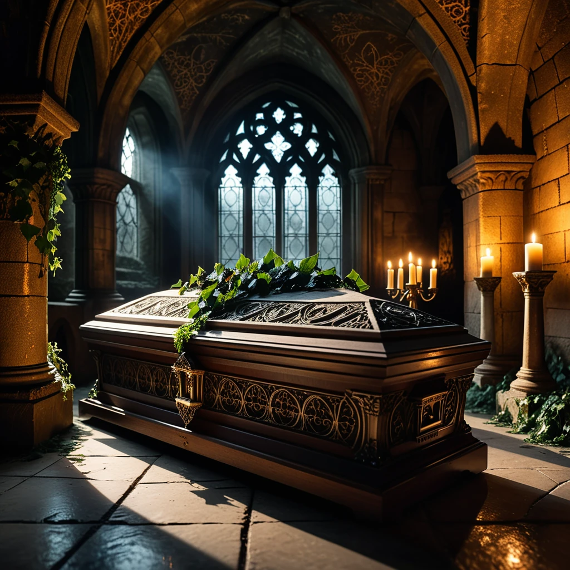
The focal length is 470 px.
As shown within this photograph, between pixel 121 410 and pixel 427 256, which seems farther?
pixel 427 256

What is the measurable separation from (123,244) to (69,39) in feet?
16.1

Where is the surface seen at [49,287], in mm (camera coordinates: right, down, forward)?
(-3387, 36, 6715)

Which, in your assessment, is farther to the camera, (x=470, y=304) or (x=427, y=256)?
(x=427, y=256)

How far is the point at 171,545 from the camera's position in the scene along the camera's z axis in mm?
1798

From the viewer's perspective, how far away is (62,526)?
1965 millimetres

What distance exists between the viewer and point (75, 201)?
574cm

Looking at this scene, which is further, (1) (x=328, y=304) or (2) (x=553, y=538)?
(1) (x=328, y=304)

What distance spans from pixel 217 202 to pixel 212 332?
6.54 metres

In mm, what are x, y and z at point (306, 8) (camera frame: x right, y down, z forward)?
(311, -4025, 6777)

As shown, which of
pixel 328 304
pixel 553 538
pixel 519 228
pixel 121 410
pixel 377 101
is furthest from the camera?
pixel 377 101

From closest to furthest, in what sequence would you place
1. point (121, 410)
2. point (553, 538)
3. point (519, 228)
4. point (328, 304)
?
point (553, 538), point (328, 304), point (121, 410), point (519, 228)

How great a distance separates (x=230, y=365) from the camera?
260 cm

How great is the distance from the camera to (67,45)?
334 centimetres

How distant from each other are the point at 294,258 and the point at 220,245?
1436mm

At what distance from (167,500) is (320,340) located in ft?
3.43

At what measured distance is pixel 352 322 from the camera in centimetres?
226

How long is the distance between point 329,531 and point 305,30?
23.5 feet

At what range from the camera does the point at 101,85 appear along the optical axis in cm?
536

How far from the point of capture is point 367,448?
205cm

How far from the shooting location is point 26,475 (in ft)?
8.45

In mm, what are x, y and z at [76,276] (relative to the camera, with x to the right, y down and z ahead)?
(-2560, -106, 5727)

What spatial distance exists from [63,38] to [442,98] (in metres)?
6.59
